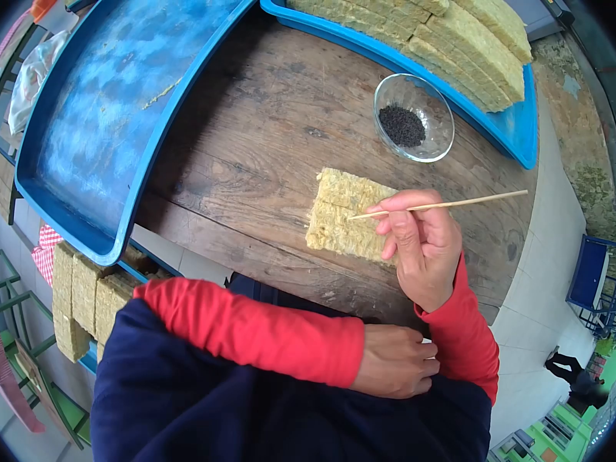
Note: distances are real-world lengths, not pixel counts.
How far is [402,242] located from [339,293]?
0.099 metres

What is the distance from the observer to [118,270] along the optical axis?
353mm

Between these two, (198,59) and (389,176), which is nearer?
(198,59)

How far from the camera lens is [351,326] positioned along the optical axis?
193 mm

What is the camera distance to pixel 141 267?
1.345ft

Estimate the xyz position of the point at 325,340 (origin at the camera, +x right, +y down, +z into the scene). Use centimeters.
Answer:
(1.5, 8.9, 17.7)

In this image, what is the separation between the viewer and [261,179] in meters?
0.220

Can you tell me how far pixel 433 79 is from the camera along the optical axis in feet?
0.591

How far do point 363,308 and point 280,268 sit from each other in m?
0.102

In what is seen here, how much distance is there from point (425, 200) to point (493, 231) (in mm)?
211

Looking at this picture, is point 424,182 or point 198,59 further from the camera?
point 424,182

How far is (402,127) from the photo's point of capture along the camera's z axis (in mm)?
222

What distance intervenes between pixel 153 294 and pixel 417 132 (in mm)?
318

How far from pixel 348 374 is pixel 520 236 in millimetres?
348

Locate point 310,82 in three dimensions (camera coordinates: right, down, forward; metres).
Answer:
(0.004, -0.158, 0.216)

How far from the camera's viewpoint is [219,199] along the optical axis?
0.216m

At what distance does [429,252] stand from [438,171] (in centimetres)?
12.7

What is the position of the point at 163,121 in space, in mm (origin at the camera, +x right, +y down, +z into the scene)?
(-121, -93, 155)

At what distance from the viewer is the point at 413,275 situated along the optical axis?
0.563 ft

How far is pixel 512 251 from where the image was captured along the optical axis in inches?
10.51
